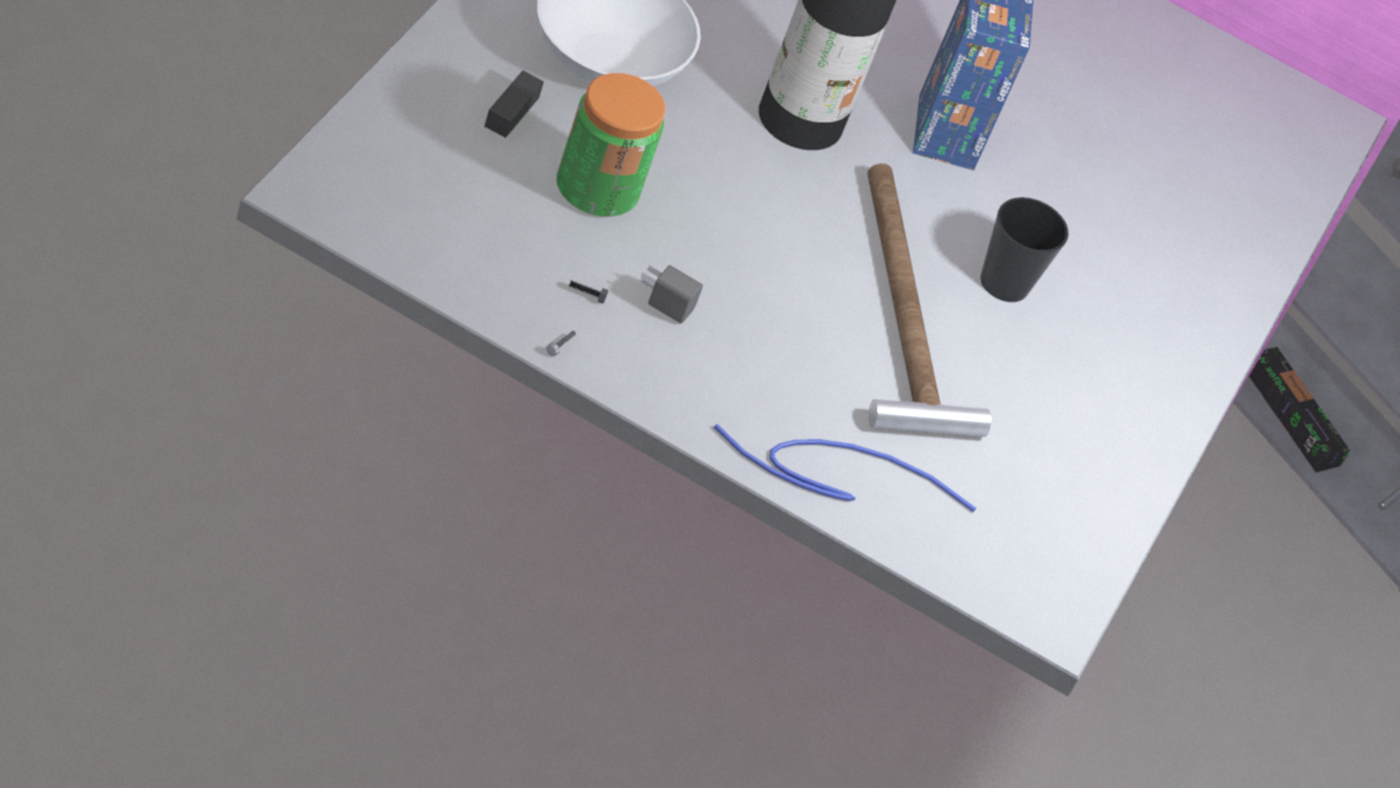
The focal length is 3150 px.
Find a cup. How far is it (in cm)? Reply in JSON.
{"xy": [1021, 247], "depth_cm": 297.2}
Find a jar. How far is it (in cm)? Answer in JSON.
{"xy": [611, 145], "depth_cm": 289.8}
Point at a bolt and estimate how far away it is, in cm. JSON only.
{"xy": [590, 291], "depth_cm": 289.8}
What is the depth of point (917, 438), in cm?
289.3
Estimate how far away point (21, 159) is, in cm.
404.6
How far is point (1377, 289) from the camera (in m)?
4.223
